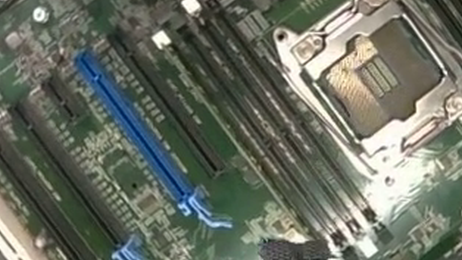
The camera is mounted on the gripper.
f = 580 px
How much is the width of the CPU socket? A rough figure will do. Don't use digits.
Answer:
seventy-seven millimetres
